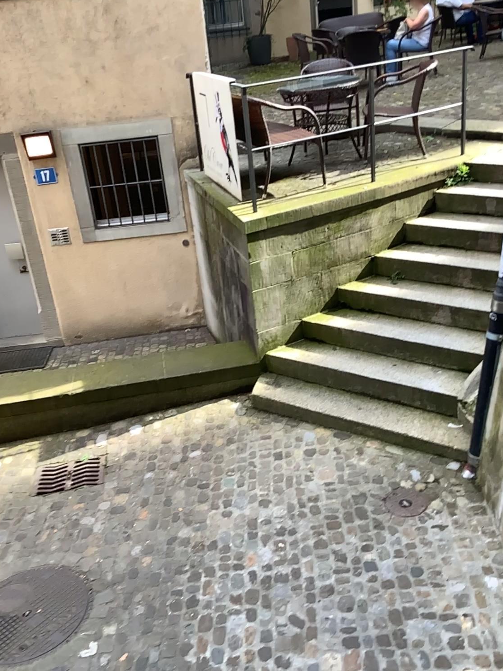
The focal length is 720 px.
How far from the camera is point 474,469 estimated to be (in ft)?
14.7

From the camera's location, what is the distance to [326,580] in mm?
3917

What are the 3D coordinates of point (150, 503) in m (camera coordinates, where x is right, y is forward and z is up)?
(-0.68, 4.80, -1.12)

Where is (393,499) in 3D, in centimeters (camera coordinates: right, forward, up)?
(88, 445, -102)

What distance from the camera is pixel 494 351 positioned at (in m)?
4.22

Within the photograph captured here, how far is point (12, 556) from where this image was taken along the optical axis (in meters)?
4.44

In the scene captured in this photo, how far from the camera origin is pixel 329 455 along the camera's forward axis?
16.4 ft

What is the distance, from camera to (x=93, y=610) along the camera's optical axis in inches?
156

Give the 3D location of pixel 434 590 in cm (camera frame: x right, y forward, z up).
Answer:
(95, 374, -133)

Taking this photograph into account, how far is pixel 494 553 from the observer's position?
3.89 metres

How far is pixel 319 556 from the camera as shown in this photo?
409 cm

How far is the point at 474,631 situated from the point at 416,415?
176 centimetres

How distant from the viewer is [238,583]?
3.99m
